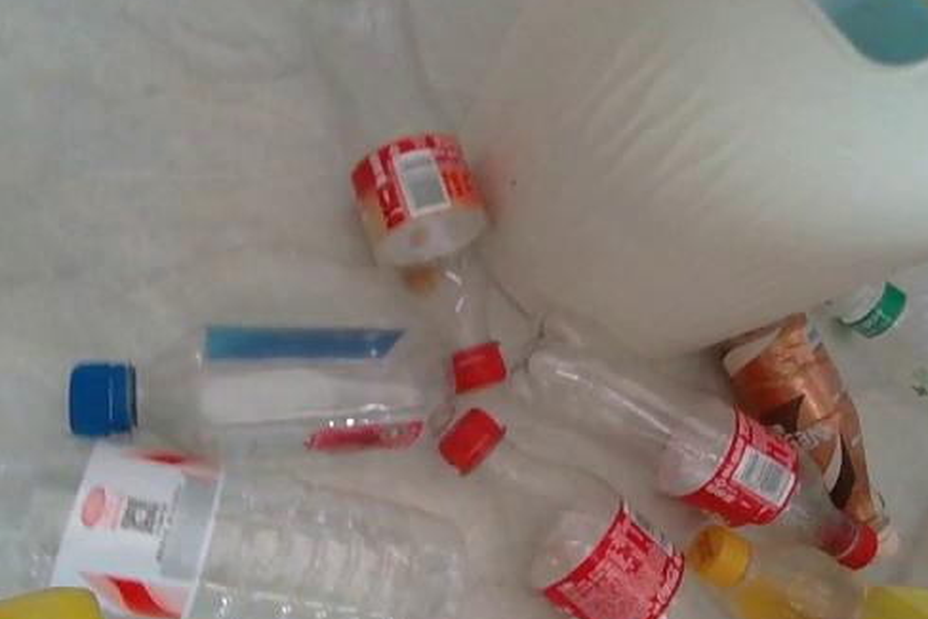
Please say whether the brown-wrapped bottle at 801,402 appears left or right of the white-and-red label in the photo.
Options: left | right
right
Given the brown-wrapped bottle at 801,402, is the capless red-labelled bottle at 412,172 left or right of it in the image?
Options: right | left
left
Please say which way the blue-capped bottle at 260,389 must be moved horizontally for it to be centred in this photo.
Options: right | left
right
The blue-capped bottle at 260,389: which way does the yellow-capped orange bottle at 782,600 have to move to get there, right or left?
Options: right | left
left
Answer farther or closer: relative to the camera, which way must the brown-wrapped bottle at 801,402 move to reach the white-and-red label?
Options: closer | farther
closer
